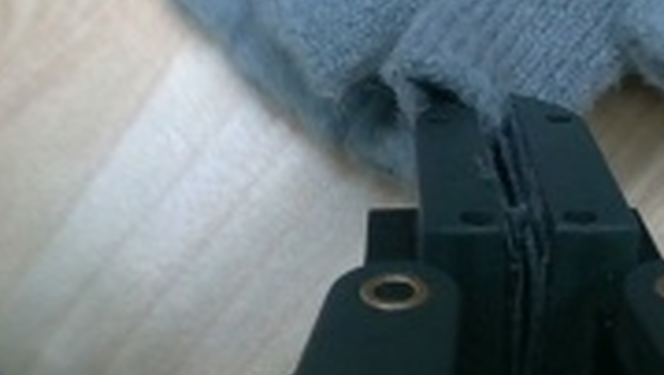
| the point at (406, 191) distance from viewpoint | 12.8 centimeters |
| the point at (387, 176) distance from viewpoint | 13.0 centimeters |
| the point at (335, 42) distance from viewpoint | 11.8 centimeters |
| the point at (83, 272) distance from viewpoint | 13.8 centimeters |
